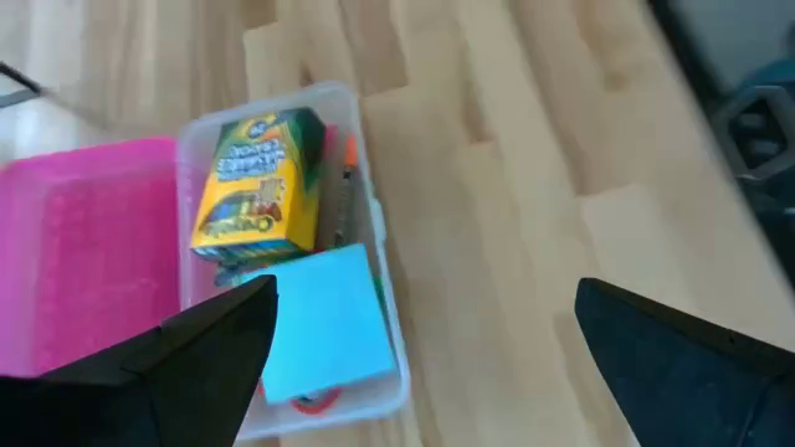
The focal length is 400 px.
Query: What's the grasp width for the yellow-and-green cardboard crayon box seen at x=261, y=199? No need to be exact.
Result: Around 3in across.
